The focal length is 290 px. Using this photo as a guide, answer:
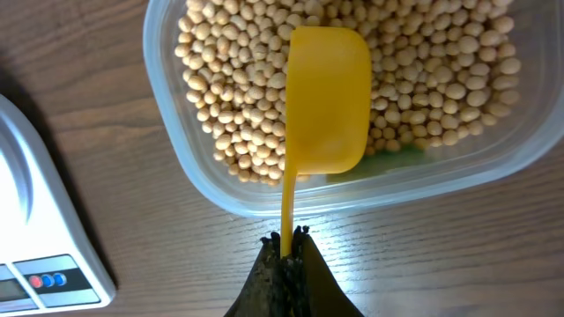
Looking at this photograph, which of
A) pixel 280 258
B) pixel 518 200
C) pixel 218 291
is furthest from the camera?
pixel 218 291

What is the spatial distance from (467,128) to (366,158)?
0.150 ft

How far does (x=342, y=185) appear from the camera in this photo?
0.129m

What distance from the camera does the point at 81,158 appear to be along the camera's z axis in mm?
231

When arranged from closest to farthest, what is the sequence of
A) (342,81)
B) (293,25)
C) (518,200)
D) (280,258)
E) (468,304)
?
(280,258) → (342,81) → (293,25) → (518,200) → (468,304)

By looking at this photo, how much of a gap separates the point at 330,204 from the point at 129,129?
16.8 cm

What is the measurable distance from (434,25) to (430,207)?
0.118m

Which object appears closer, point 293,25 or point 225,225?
point 293,25

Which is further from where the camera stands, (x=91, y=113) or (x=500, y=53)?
(x=91, y=113)

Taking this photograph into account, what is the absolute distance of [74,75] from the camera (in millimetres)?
212

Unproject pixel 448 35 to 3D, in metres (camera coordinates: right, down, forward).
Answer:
(0.072, -0.052, 0.122)

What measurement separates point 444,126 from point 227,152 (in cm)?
10.2

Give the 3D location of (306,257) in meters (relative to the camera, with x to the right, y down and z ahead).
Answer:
(0.007, 0.026, 0.075)

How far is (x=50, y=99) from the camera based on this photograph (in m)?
0.222

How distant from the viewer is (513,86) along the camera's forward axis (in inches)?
4.49

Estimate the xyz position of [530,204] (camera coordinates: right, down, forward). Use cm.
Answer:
(15.7, 3.0, 17.7)

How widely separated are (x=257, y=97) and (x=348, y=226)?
0.121 meters

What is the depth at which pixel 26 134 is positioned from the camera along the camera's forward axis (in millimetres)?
214

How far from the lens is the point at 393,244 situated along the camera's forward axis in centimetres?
20.1

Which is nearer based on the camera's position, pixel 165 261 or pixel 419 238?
pixel 419 238

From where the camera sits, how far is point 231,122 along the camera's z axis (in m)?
0.138

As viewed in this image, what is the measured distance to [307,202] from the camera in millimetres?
131

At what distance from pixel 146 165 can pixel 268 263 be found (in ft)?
0.587
